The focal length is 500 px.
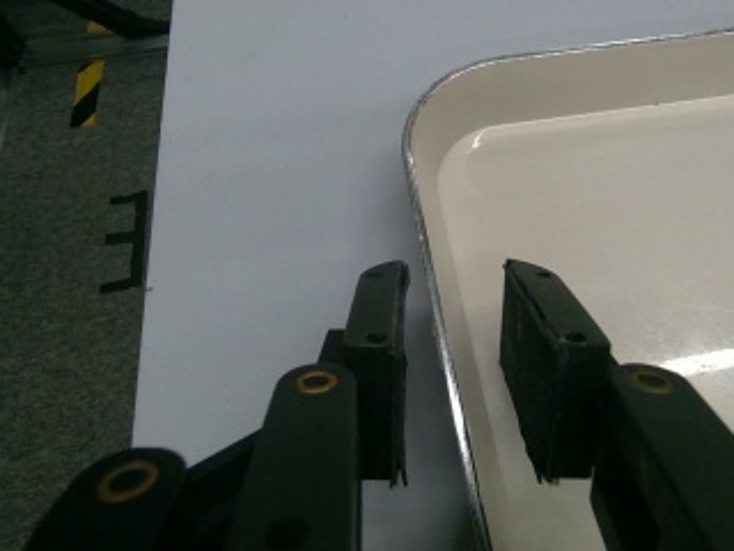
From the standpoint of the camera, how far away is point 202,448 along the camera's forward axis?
0.109m

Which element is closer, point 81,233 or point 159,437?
point 159,437

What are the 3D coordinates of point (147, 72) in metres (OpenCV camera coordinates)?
(-0.469, -0.437, 1.104)

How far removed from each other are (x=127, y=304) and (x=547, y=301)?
0.884m

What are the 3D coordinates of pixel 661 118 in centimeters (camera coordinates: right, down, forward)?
(8.6, -4.6, 13.8)

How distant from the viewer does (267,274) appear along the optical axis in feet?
0.418

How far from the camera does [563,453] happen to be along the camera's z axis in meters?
0.070

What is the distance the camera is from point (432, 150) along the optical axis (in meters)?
0.131

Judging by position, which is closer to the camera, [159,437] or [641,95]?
[159,437]

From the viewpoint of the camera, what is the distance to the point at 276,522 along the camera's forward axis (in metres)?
0.048

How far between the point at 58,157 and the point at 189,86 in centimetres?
103.4

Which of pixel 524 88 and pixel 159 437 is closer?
pixel 159 437

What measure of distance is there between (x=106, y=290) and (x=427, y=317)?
877mm

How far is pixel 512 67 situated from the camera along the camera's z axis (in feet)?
0.424

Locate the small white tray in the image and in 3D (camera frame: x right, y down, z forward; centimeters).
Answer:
(661, 207), at (7.7, -1.8, 12.3)

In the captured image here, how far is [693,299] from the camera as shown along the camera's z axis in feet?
0.365

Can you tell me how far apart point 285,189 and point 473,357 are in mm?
68

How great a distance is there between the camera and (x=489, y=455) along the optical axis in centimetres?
10.1
